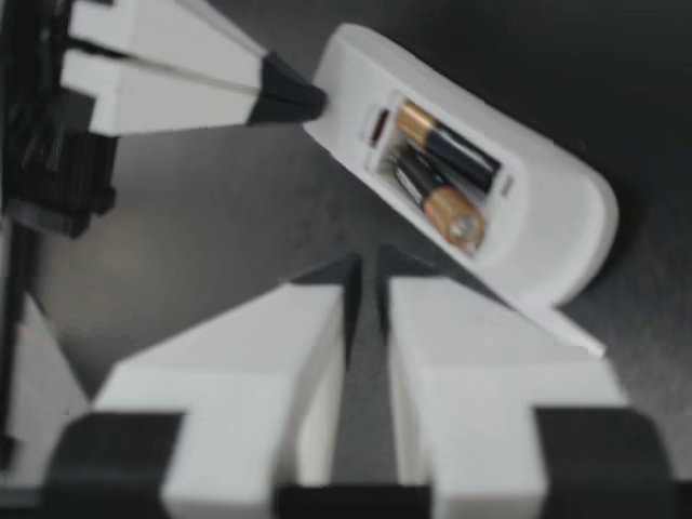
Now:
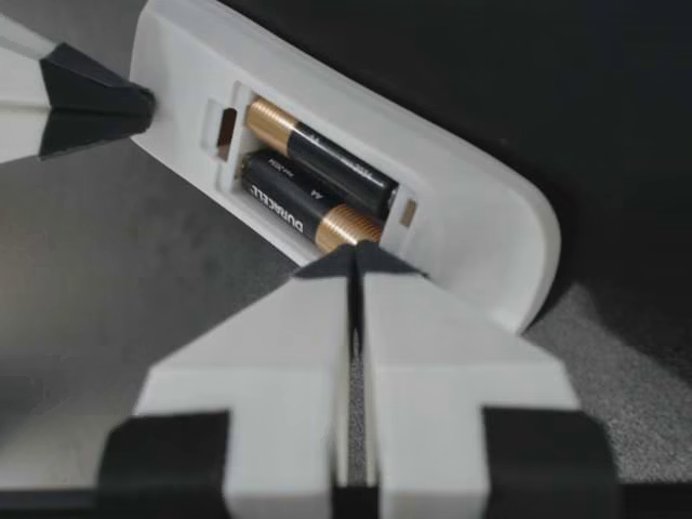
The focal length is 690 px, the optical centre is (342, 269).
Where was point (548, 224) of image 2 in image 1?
[608, 204]
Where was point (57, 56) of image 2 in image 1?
[270, 58]
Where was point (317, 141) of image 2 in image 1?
[446, 134]
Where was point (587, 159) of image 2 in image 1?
[643, 162]
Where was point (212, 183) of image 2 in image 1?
[362, 165]
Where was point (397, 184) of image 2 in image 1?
[500, 165]
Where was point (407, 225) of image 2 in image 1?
[505, 196]
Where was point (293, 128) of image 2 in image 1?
[429, 125]
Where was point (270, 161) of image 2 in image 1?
[407, 151]
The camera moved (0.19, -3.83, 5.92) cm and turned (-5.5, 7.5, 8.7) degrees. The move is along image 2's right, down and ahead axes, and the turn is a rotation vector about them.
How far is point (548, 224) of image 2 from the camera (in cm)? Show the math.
Same point in image 1: (608, 204)
Lens distortion: small
With the camera's turn undone = (608, 204) rotated by (5.5, -7.5, -8.7) degrees = (495, 108)
Shift in y = 108 − 224 = -116 px
Pixels from centre = 108 − 269 = -161 px
Depth = (focal length × move down − pixels from centre × move ahead) ÷ shift = (690 × (-3.83) − (-161) × 5.92) ÷ (-116) = (-2642.7 − (-953.12)) ÷ (-116) = -1689.58 ÷ (-116) = 14.6 cm
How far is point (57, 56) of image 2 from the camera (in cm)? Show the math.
Same point in image 1: (270, 58)
Lens distortion: small
With the camera's turn undone = (270, 58) rotated by (5.5, -7.5, -8.7) degrees = (134, -2)
Shift in x = 134 − 57 = 77 px
Pixels from centre = 134 − 342 = -208 px
Depth = (focal length × move right − pixels from centre × move ahead) ÷ shift = (690 × 0.19 − (-208) × 5.92) ÷ 77 = (131.1 − (-1231.36)) ÷ 77 = 1362.46 ÷ 77 = 17.7 cm
